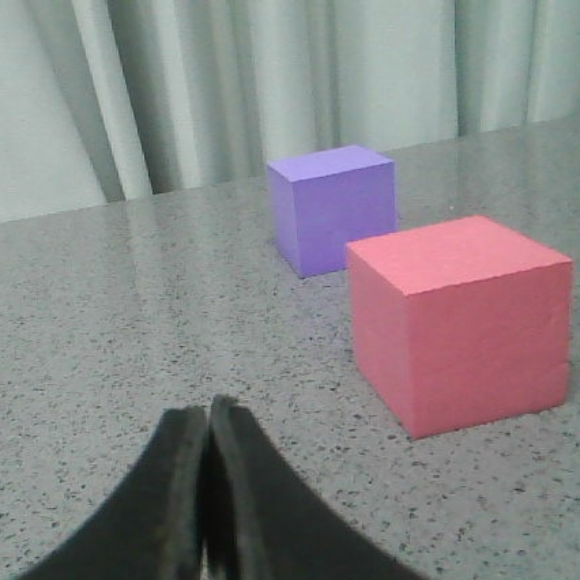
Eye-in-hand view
[request] What's the pink-red cube at pixel x=463, y=328's width?
[reply] That'd be about 8.5 centimetres.
[request] Now find how far the pink-red cube at pixel x=463, y=328 is from the purple cube at pixel x=330, y=207.
[reply] Approximately 16.6 centimetres.
[request] Is the pink-red cube at pixel x=463, y=328 or the purple cube at pixel x=330, y=207 the nearer one?
[reply] I'd say the pink-red cube.
